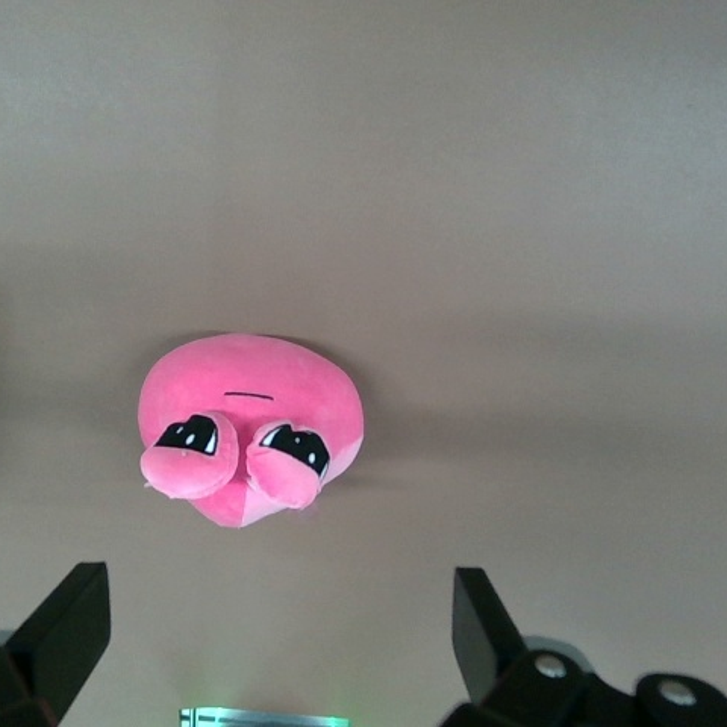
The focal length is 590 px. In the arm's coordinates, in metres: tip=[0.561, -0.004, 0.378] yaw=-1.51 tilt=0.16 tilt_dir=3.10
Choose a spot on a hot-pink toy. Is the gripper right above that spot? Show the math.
Hot-pink toy: pixel (250, 420)
Spot straight below the gripper: (316, 317)
Offset right in the picture ≈ -0.043 m
Offset up in the picture ≈ -0.042 m
Picture right, in the arm's axes = (cos(yaw), sin(yaw)) = (cos(-1.51), sin(-1.51)) = (0.061, -0.998)
Picture up, in the arm's axes = (-sin(yaw), cos(yaw)) = (0.998, 0.061)
Move = offset right · picture right + offset up · picture up = -0.043 · (0.061, -0.998) + (-0.042) · (0.998, 0.061) = (-0.045, 0.040) m
Target = tip + move = (0.561, -0.004) + (-0.045, 0.040) = (0.516, 0.036) m
Distance to move = √((-0.045)² + 0.040²) = 0.060 m
Lined up (within 0.02 m)? 0.060 ≥ 0.02, so no
